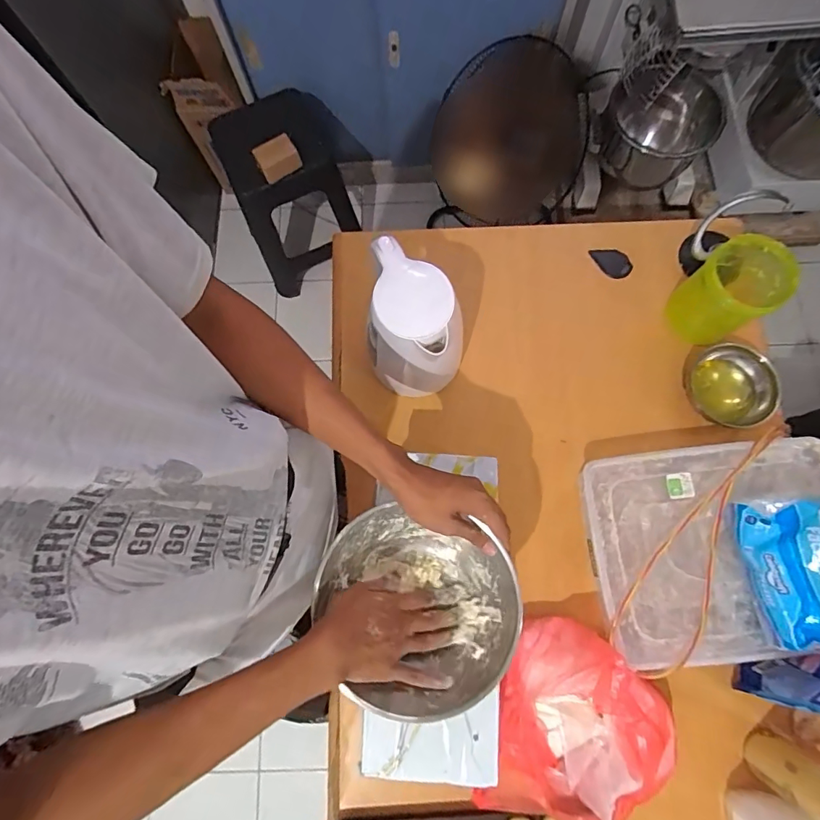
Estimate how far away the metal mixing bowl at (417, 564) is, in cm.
53.2
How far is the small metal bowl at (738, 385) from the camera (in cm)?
71.8
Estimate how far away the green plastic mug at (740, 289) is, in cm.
72.2
